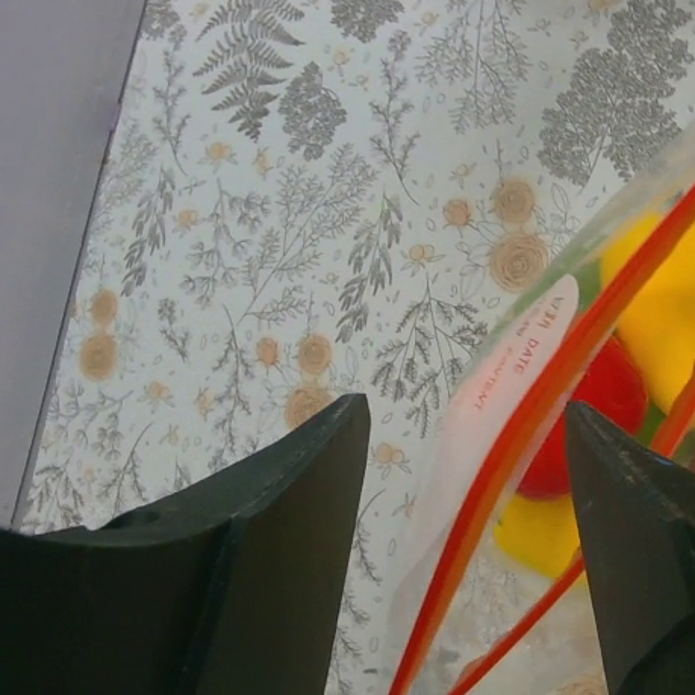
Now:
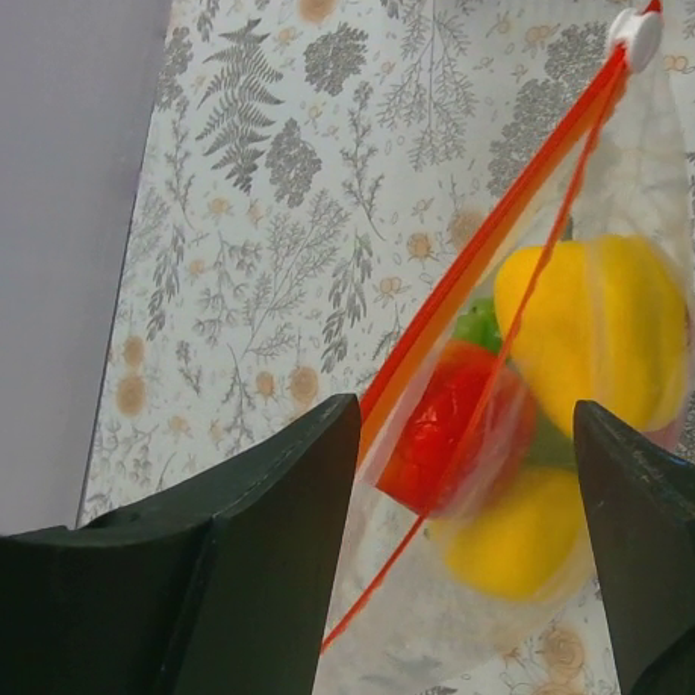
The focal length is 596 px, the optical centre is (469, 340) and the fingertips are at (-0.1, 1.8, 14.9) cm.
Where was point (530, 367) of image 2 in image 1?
[643, 344]
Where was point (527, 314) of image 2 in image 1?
[644, 288]
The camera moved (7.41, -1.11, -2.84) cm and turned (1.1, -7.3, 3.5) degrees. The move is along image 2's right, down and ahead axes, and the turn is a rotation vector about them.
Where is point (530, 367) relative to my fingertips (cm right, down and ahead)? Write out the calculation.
In image 1: (643, 344)
Lens distortion: small
Corrected for the turn = (643, 344) rotated by (-1.1, 7.3, -3.5) degrees = (729, 342)
Disparity in x = 729 − 530 = 199 px
Pixels from centre = 729 − 469 = 260 px
Depth = (focal length × move right − pixels from centre × move ahead) ÷ disparity = (596 × 7.41 − 260 × (-2.84)) ÷ 199 = (4416.36 − (-738.4)) ÷ 199 = 5154.76 ÷ 199 = 25.9 cm
Right of the camera = (x − centre x) × depth ÷ focal length = (530 − 469) × 25.9 ÷ 596 = 2.7 cm
Down from the camera = (y − centre y) × depth ÷ focal length = (367 − 340) × 25.9 ÷ 596 = 1.2 cm
From the fingertips = (right, down, depth) − fingertips = (2.7, 1.2, 25.9) − (-0.1, 1.8, 14.9) = (2.8, -0.6, 11.0) cm
Would the fingertips close on that exact spot? no
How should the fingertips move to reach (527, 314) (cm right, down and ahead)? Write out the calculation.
In image 1: (644, 288)
Lens distortion: small
Corrected for the turn = (644, 288) rotated by (-1.1, 7.3, -3.5) degrees = (726, 284)
Disparity in x = 726 − 527 = 199 px
Pixels from centre = 726 − 469 = 257 px
Depth = (focal length × move right − pixels from centre × move ahead) ÷ disparity = (596 × 7.41 − 257 × (-2.84)) ÷ 199 = (4416.36 − (-729.88)) ÷ 199 = 5146.24 ÷ 199 = 25.9 cm
Right of the camera = (x − centre x) × depth ÷ focal length = (527 − 469) × 25.9 ÷ 596 = 2.5 cm
Down from the camera = (y − centre y) × depth ÷ focal length = (314 − 340) × 25.9 ÷ 596 = -1.1 cm
From the fingertips = (right, down, depth) − fingertips = (2.5, -1.1, 25.9) − (-0.1, 1.8, 14.9) = (2.6, -2.9, 11.0) cm
Would the fingertips close on that exact spot? no
